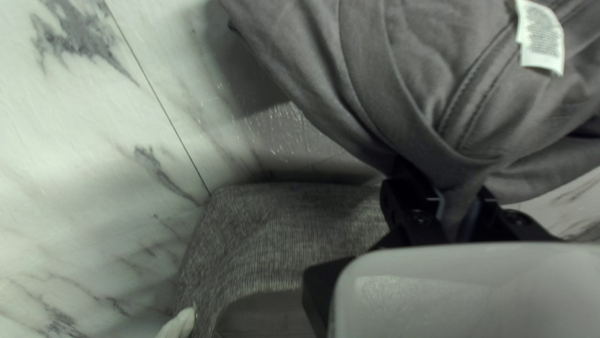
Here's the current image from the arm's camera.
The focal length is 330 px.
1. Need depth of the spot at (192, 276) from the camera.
26.3 centimetres
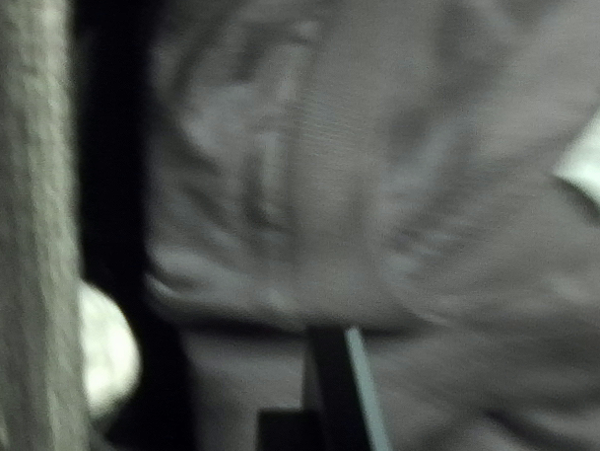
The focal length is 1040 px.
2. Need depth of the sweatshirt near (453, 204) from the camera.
23.5 centimetres
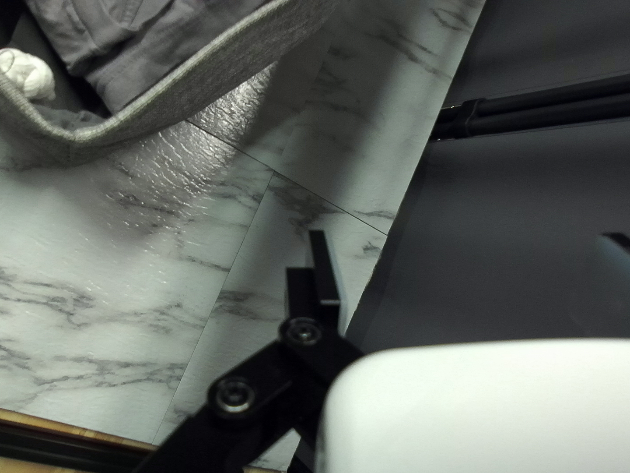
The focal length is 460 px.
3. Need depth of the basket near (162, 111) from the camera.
29.1 centimetres
